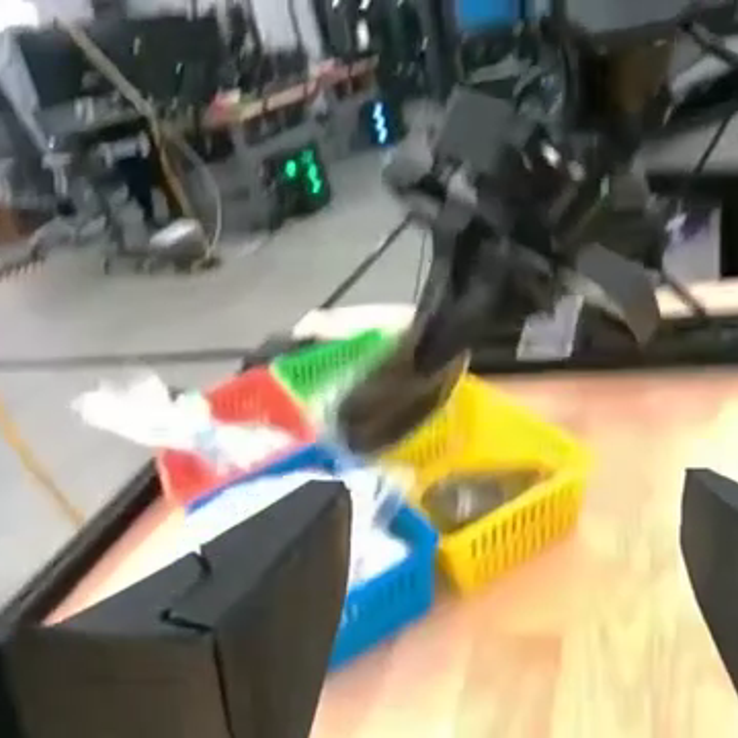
(1) Moving sideways, through which edge could the yellow basket @ <484, 433> leave the frame only after the longer trip: left or right?
Solution: left
(2) With sorted(objs, key=lambda o: o.x), would the yellow basket @ <484, 433> appear before or after a detection at the image's centre column?
Solution: after
